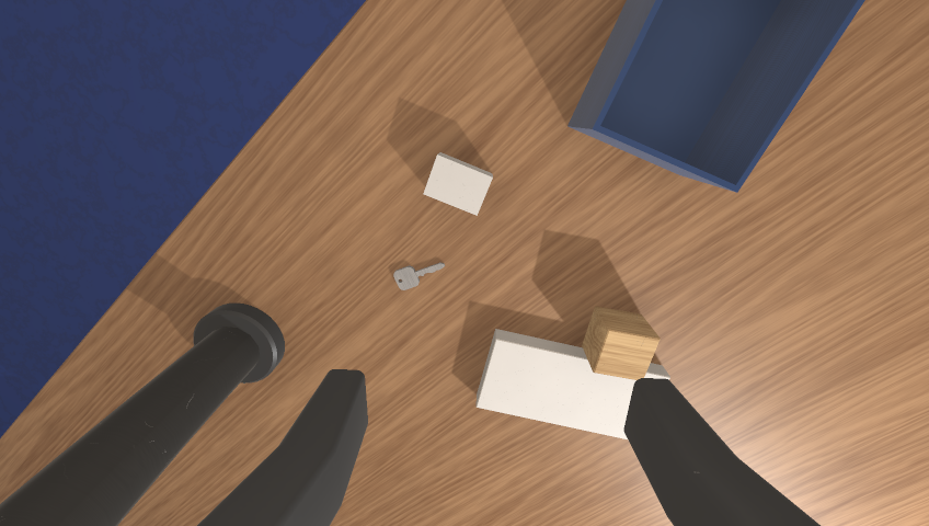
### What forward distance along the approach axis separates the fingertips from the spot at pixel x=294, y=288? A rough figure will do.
28 cm

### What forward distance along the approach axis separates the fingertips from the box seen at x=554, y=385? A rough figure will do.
25 cm

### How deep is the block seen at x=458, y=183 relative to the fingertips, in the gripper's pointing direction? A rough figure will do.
25 cm

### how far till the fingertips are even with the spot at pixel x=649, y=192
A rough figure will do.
27 cm

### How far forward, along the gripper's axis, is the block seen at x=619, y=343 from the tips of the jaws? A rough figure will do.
22 cm

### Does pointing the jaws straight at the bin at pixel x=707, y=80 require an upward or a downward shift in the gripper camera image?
Up

